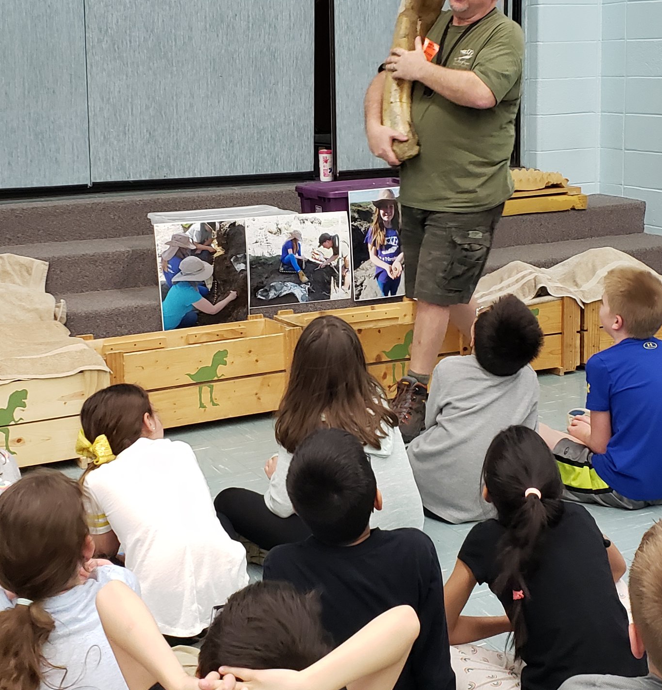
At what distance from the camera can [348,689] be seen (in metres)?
1.48

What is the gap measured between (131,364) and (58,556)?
7.59 ft

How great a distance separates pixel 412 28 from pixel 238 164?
198 centimetres

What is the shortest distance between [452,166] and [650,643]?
2.82 m

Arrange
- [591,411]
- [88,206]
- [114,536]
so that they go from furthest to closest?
[88,206] → [591,411] → [114,536]

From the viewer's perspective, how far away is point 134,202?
5.26m

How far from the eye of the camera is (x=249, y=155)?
231 inches

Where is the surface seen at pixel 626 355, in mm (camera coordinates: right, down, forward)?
(875, 32, 3336)

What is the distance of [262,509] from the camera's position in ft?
9.41

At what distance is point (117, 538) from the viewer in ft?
8.68

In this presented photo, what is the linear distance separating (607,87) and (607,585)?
487cm

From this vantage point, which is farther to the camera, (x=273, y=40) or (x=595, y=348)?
(x=273, y=40)

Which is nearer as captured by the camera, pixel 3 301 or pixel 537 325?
pixel 537 325

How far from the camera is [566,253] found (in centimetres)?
539

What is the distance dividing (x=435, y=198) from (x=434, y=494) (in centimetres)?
118

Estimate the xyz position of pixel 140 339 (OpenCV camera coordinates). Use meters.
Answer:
(-0.68, -0.02, 4.09)

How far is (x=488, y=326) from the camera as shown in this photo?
124 inches

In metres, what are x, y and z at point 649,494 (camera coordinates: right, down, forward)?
(0.95, 0.45, 3.36)

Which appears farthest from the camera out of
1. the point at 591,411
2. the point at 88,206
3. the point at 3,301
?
the point at 88,206

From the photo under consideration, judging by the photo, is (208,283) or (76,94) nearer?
(208,283)

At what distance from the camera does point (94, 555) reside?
2608mm

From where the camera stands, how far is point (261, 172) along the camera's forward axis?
5.91 meters

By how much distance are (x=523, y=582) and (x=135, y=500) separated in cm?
88
